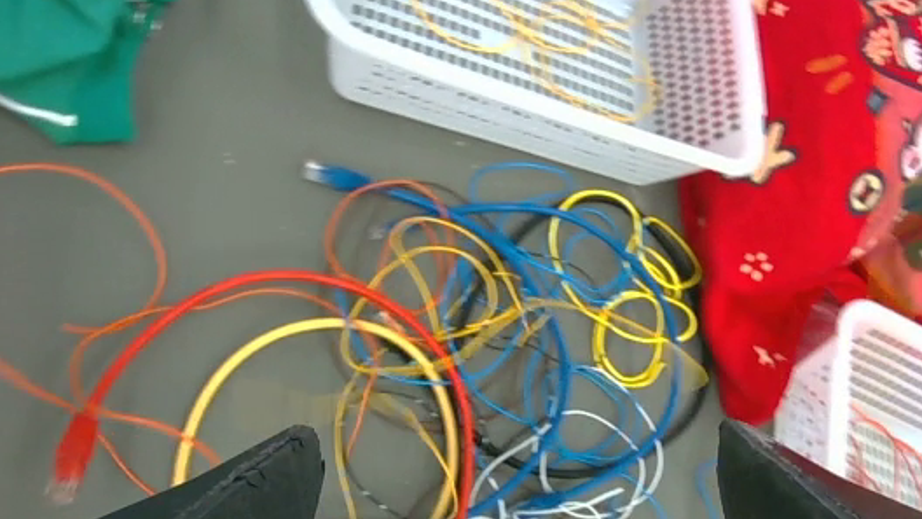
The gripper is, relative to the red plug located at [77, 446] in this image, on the right.
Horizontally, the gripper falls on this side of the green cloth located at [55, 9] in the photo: right
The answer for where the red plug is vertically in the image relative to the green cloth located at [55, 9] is down.
